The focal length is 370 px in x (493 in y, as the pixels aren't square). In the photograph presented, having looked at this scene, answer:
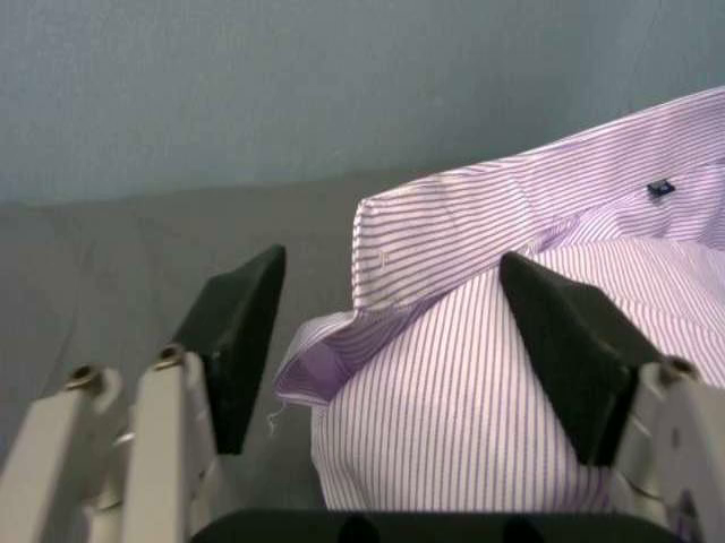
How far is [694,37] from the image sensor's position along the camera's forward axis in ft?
1.708

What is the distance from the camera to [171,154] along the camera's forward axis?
1.412 ft

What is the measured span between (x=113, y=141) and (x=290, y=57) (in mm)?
211

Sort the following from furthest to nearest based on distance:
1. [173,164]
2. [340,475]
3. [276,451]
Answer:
[173,164] > [276,451] > [340,475]

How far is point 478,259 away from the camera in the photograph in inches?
6.68

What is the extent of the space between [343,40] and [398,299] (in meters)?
0.356

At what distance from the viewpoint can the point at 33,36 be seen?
13.74 inches

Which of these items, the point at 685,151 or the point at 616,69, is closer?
the point at 685,151

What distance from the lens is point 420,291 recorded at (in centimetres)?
15.1

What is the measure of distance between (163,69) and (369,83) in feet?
0.772

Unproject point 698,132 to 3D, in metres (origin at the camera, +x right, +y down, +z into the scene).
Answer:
(0.198, -0.062, 0.212)

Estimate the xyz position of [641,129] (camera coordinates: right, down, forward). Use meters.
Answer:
(0.167, -0.064, 0.215)

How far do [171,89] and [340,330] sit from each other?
370mm

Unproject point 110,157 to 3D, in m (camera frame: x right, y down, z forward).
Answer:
(-0.283, -0.099, 0.413)

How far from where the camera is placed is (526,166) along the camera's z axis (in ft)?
0.644

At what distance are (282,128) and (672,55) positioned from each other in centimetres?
56.9

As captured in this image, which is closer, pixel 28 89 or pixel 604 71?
pixel 28 89

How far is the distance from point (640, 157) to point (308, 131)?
1.156 feet

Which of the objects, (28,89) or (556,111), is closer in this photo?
(28,89)

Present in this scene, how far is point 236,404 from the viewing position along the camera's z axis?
9.4 centimetres

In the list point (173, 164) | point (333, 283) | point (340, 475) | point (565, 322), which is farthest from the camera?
point (173, 164)

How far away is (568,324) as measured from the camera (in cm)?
10.4

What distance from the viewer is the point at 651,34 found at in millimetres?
532
